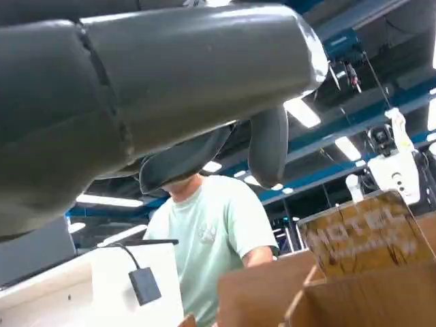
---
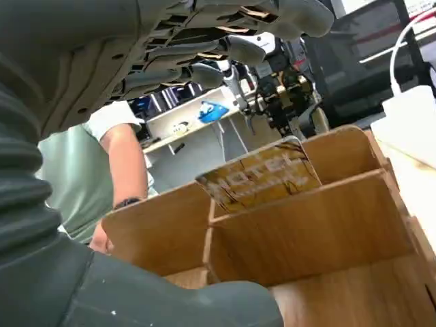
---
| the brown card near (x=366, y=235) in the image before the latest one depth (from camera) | 6.1 inches |
